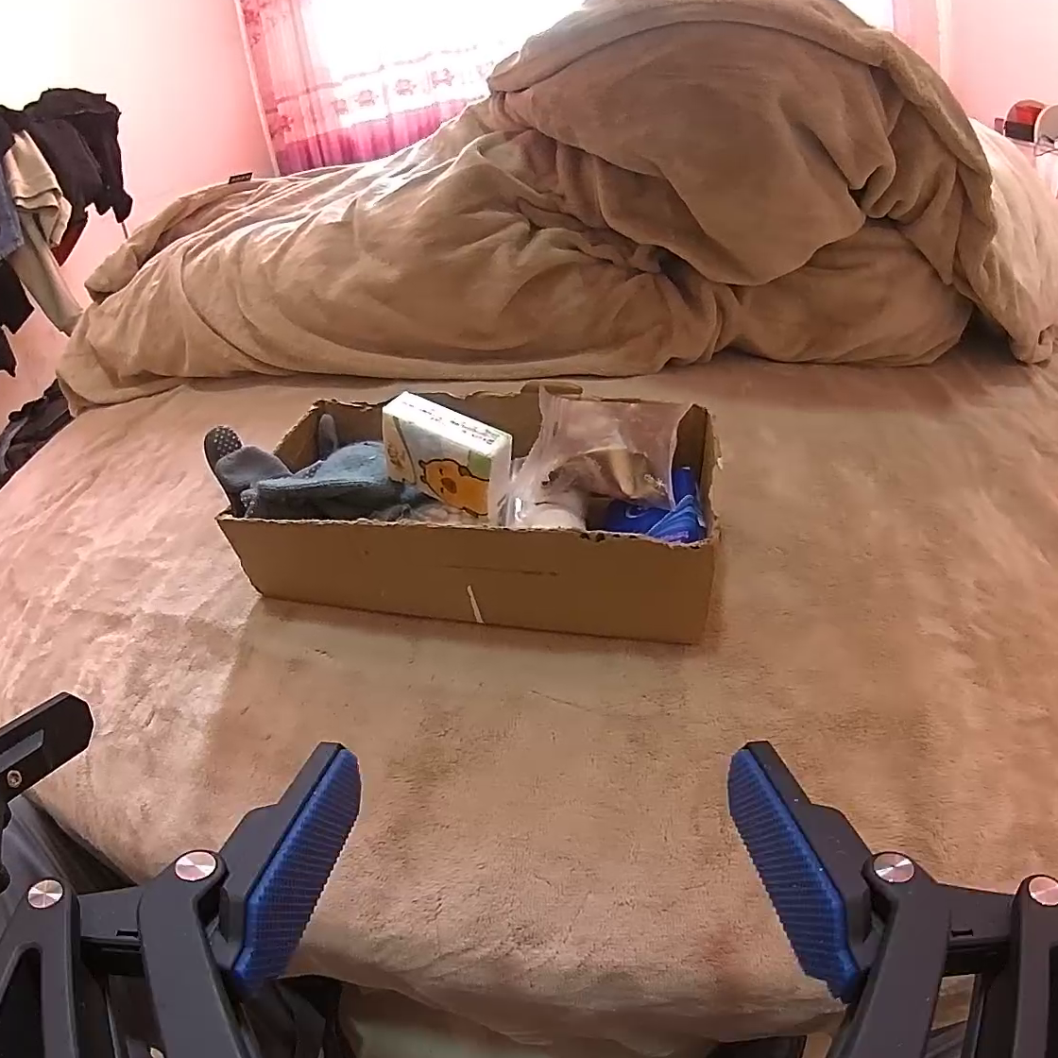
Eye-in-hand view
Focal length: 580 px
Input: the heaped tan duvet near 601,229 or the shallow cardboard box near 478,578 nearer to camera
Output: The shallow cardboard box
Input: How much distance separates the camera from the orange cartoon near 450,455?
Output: 10 inches
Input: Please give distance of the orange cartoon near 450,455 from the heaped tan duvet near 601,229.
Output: 14 inches
